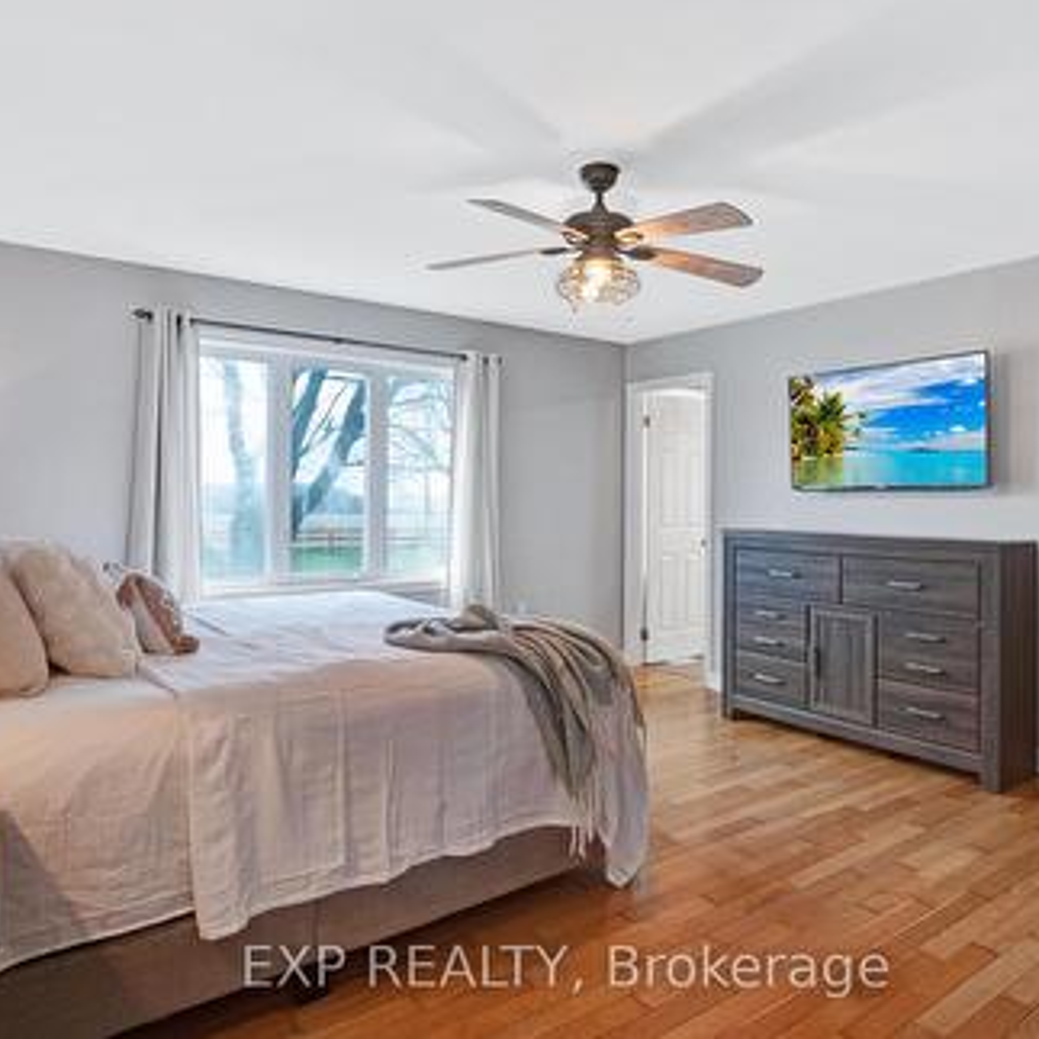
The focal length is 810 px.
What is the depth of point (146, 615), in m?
2.445
